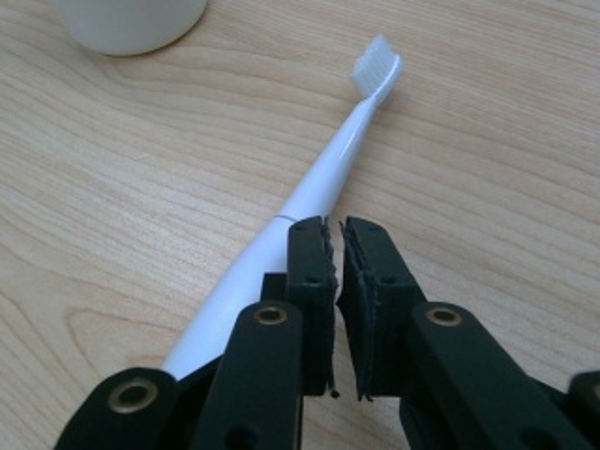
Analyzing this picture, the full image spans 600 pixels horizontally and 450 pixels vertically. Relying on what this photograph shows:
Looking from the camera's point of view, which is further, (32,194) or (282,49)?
(282,49)

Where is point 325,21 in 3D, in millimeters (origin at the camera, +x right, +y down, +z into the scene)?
(11, -92, 184)

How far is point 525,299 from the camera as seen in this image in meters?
0.12

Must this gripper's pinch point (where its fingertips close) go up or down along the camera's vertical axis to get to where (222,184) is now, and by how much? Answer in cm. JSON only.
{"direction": "up", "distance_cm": 2.1}

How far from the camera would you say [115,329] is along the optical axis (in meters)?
0.13

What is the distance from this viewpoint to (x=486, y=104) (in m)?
0.15

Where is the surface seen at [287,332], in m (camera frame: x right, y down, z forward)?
(-0.002, 0.017, 0.064)

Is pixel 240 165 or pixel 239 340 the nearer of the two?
pixel 239 340

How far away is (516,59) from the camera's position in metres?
0.16

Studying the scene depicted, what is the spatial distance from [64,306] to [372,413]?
0.10 m

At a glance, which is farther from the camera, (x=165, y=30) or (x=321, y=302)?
(x=165, y=30)

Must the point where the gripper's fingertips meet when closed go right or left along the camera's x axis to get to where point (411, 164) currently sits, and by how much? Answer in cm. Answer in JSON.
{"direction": "right", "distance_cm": 3.1}

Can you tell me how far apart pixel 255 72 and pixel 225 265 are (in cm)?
8.8

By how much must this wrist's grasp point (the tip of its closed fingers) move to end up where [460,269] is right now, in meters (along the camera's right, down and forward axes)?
(0.041, 0.007, 0.014)

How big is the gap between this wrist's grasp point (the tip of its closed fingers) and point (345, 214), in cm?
2.3

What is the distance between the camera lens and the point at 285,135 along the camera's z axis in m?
0.16

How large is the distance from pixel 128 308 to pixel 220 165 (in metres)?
0.06

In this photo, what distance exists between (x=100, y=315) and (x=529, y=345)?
129 millimetres

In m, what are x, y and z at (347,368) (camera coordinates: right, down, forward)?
(0.012, 0.035, 0.100)

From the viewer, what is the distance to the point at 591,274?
12.1 cm

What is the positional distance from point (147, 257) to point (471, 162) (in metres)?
0.12

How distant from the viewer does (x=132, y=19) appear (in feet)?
0.55

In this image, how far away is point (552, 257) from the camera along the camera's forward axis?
12.5 centimetres

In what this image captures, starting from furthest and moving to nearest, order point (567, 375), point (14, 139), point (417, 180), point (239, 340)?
point (14, 139) > point (417, 180) > point (567, 375) > point (239, 340)

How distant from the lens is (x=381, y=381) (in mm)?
75

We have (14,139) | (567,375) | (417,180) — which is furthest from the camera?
(14,139)
